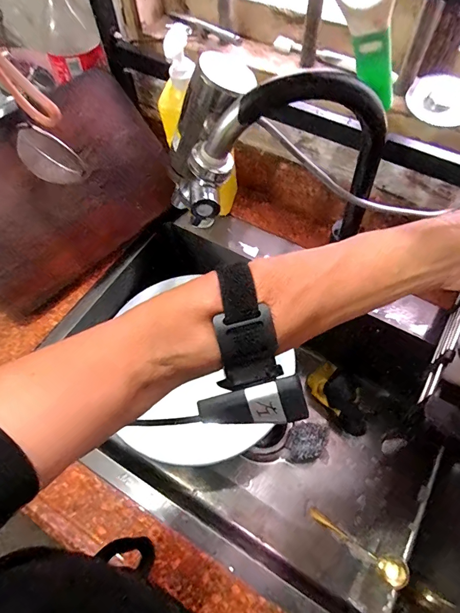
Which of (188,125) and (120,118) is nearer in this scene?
(188,125)

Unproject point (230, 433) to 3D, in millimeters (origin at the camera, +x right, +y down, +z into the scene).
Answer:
(1, 191, 579)

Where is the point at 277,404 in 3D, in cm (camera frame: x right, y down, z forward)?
(3.0, 6.3, 24.9)

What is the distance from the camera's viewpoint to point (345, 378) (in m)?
0.684

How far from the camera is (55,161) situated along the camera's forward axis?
48.0 centimetres

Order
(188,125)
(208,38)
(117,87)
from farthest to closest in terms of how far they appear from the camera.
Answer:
(117,87) > (208,38) > (188,125)

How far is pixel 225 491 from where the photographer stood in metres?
0.636

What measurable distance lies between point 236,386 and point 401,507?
53.2 centimetres

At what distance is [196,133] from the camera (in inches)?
15.50

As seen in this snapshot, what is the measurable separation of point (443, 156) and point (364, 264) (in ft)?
1.210

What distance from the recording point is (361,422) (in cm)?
68.3

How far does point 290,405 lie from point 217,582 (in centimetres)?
30.4

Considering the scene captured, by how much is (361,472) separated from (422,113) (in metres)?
0.551

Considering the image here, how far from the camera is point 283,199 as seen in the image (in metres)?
0.677

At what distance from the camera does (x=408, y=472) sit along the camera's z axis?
0.642 m

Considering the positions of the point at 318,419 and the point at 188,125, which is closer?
the point at 188,125

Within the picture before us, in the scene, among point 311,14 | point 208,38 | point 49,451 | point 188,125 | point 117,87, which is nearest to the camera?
point 49,451

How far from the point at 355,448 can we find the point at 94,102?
726 mm

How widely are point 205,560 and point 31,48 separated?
3.004 ft

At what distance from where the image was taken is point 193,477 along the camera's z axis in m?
0.654

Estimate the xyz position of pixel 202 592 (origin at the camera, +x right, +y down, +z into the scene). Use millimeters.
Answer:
(-30, 313, 424)

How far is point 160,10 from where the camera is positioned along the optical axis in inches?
23.90

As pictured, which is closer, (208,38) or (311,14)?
(311,14)
